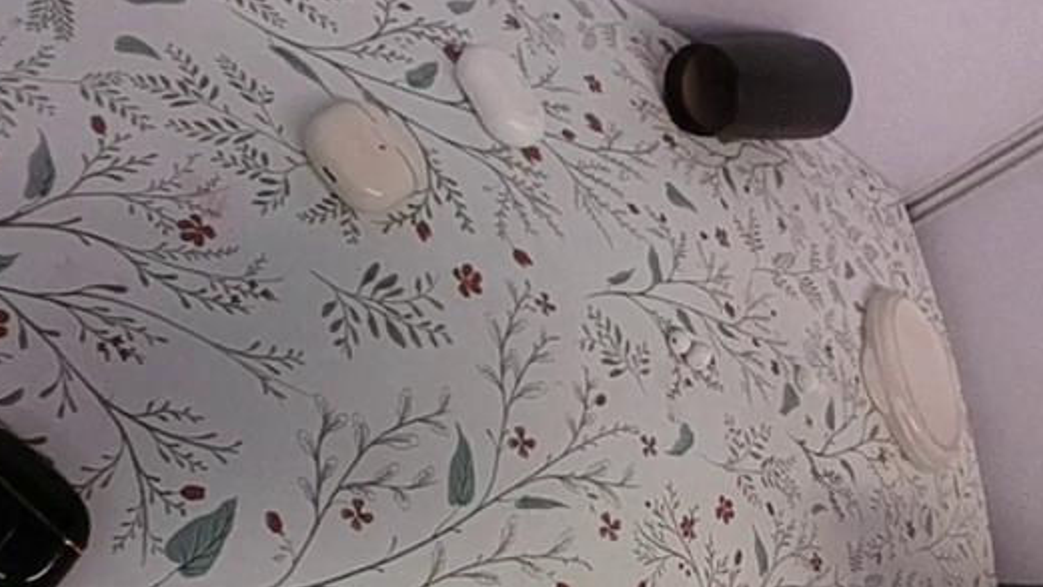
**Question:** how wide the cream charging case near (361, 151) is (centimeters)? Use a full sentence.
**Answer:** The cream charging case near (361, 151) is roughly 5.4 cm across.

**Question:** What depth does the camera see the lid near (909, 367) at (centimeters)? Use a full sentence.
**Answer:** In camera coordinates, the lid near (909, 367) has a depth of 52.3 cm.

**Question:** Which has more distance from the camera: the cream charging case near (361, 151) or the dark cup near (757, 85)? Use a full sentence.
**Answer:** Between the dark cup near (757, 85) and the cream charging case near (361, 151), the object deeper in the scene is the dark cup.

